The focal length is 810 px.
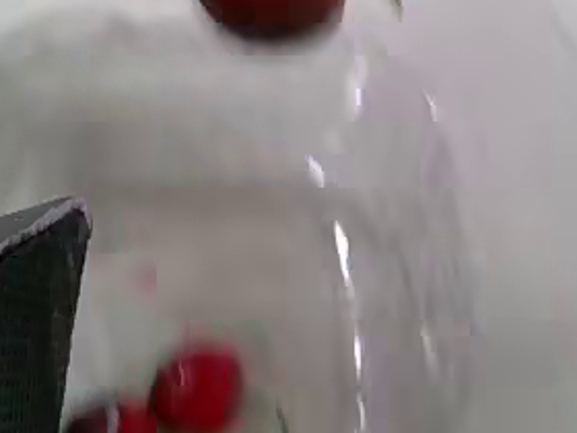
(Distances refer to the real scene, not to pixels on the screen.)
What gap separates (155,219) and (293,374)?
0.08 meters

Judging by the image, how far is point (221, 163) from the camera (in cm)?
32.9

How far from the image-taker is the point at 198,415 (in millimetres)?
264

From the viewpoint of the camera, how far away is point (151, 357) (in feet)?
0.94

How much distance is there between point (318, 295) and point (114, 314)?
7.6 centimetres

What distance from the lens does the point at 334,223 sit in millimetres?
324

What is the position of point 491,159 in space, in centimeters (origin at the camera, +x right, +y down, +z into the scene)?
(9.0, -2.5, 35.4)

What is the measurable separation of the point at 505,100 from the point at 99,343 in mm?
213

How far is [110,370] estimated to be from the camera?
0.28 m

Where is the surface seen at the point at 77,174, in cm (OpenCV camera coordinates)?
(-8.3, -1.7, 31.8)

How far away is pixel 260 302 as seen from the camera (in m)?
0.31

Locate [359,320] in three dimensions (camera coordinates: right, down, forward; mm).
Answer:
(27, 39, 306)

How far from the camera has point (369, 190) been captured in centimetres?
33.1

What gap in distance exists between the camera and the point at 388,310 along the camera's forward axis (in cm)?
30.8

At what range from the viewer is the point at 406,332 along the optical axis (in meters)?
0.30
